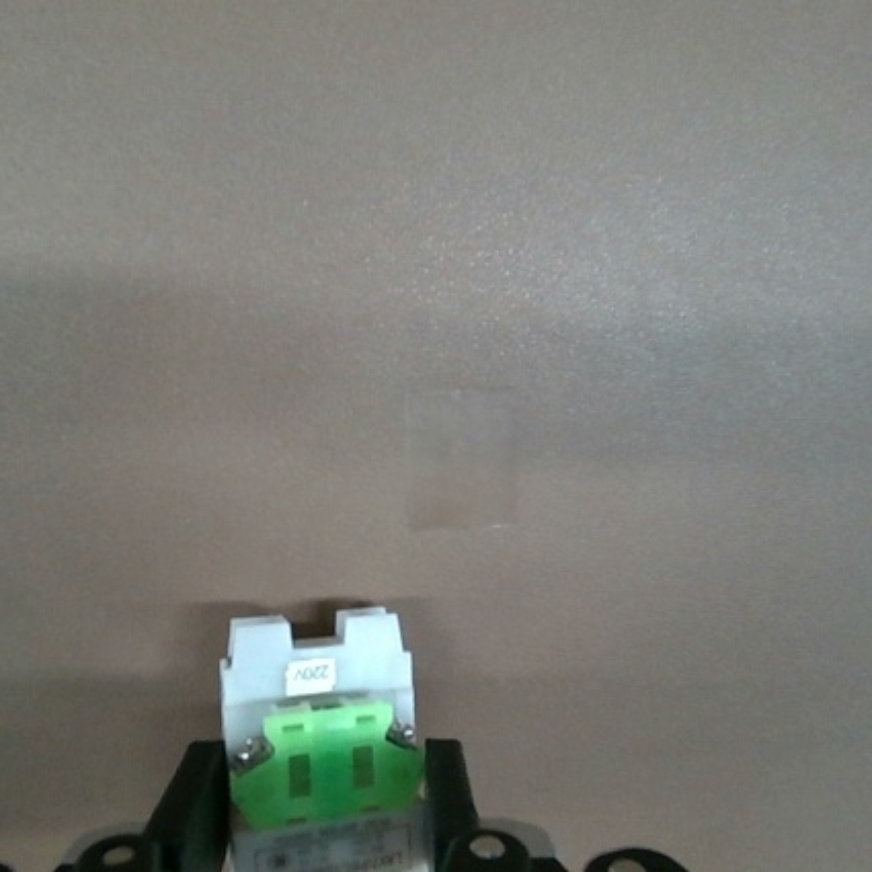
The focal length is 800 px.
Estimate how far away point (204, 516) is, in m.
0.16
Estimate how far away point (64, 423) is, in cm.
15.2
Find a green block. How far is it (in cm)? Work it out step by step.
Position in the image: (335, 764)
Edge pixels: (235, 773), (414, 749)
Apparent size = sqrt((414 - 235)**2 + (773 - 749)**2) = 181 px
True size ~ 3.5 cm
Depth = focal length * true size / apparent size = 800 * 3.5 / 181 = 15.5 cm
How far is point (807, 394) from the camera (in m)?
0.18
